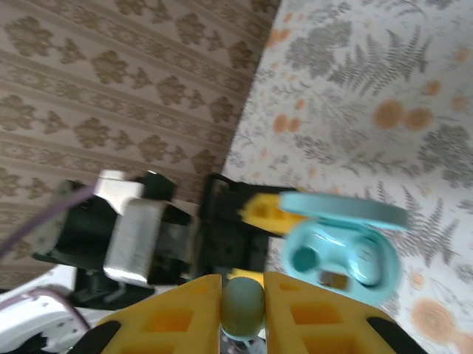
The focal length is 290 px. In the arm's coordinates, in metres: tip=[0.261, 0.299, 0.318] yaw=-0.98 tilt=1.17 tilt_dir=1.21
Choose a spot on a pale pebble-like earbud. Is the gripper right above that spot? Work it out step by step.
Pale pebble-like earbud: pixel (243, 304)
Spot straight below the gripper: (376, 288)
Error right in the image ≈ 0.010 m (as if seen from straight overhead; perspective puts the point's pixel left of the landing spot)
Error up in the image ≈ -0.004 m
Image right, in the arm's axes = (cos(yaw), sin(yaw)) = (cos(-0.98), sin(-0.98)) = (0.557, -0.830)
Image up, in the arm's axes = (-sin(yaw), cos(yaw)) = (0.830, 0.557)
Move = error right * image right + error up * image up = 0.010 * (0.557, -0.830) + (-0.004) * (0.830, 0.557) = (0.002, -0.011) m
New position = tip + move = (0.261, 0.299) + (0.002, -0.011) = (0.263, 0.288) m
Distance to move = sqrt(0.002^2 + (-0.011)^2) = 0.011 m
Lined up (within 0.02 m)? 0.011 < 0.02, so yes
